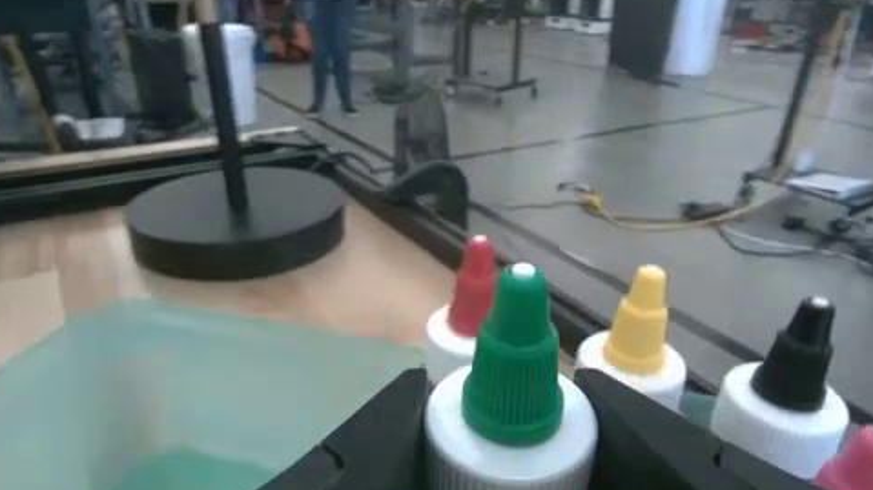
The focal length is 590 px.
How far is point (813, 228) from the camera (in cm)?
255.1
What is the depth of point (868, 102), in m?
3.343
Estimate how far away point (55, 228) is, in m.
0.448
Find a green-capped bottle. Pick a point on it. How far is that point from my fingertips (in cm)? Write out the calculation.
Where the fingertips would meet: at (501, 390), depth ≈ 10.9 cm
Green-capped bottle: at (511, 436), depth ≈ 8.4 cm
Ahead = object depth − fingertip depth = 8.4 − 10.9 = -2.5 cm
Right of the fingertips ≈ -0.1 cm
Down from the fingertips ≈ 0.2 cm
Straight-line distance = √(ahead² + right² + down²) = √((-2.5)² + (-0.1)² + 0.2²) = 2.5 cm
